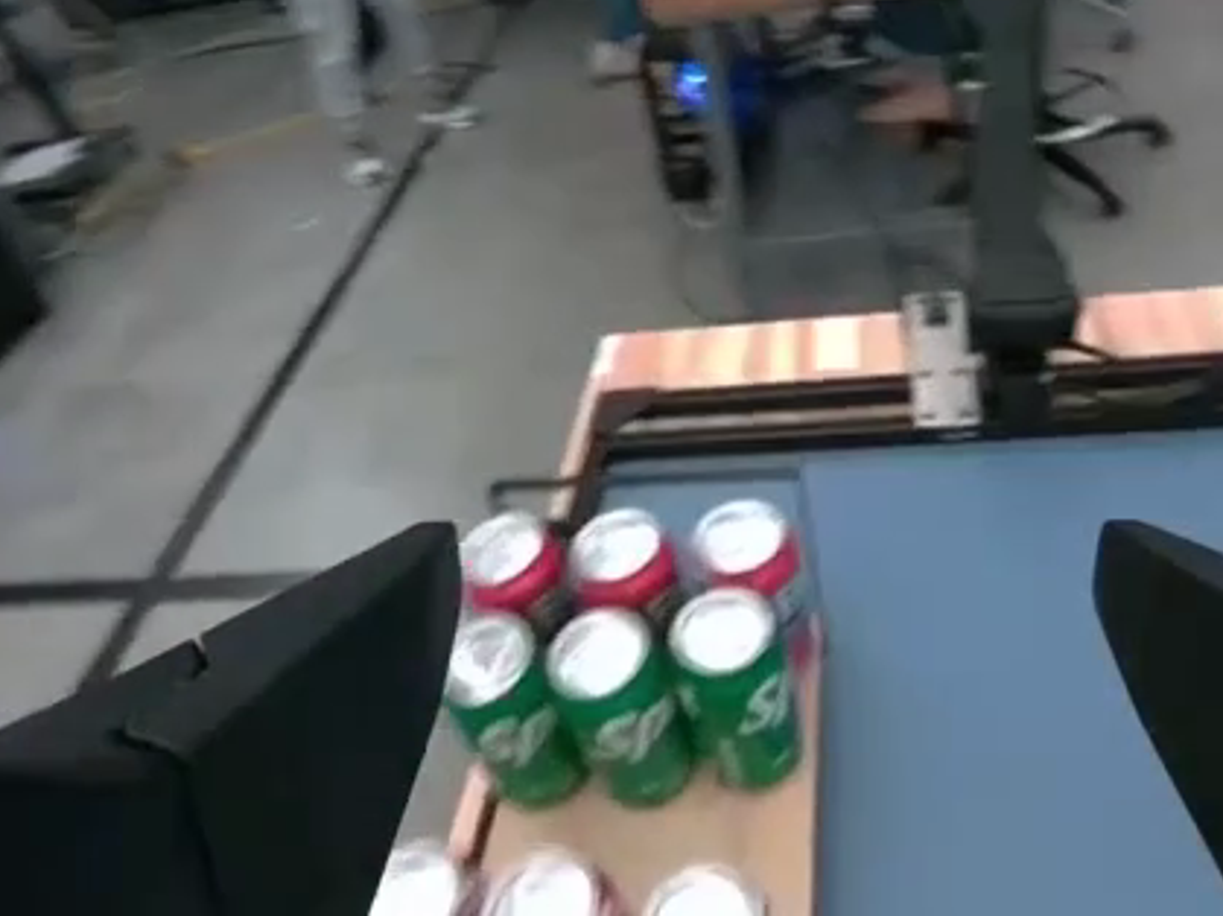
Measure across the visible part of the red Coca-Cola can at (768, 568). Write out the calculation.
True size ~ 8.4 cm
Endpoints: (706, 514), (810, 604)
Size in pixels = sqrt((810 - 706)**2 + (604 - 514)**2) = 138 px
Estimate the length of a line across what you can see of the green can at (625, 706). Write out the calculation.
True size ~ 5.7 cm
Endpoints: (568, 726), (670, 692)
Size in pixels = sqrt((670 - 568)**2 + (726 - 692)**2) = 108 px
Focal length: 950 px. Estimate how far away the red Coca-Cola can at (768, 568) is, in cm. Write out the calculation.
Depth = focal length * true size / size in pixels = 950 * 8.4 / 138 = 57.8 cm
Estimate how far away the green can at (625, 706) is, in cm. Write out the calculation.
Depth = focal length * true size / size in pixels = 950 * 5.7 / 108 = 50.1 cm
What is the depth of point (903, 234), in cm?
229.6
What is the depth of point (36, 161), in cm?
331.4
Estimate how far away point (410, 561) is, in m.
0.09
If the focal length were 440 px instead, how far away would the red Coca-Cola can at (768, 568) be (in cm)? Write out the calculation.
Depth = focal length * true size / size in pixels = 440 * 8.4 / 138 = 26.8 cm
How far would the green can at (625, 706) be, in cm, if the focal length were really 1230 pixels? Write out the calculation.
Depth = focal length * true size / size in pixels = 1230 * 5.7 / 108 = 64.9 cm
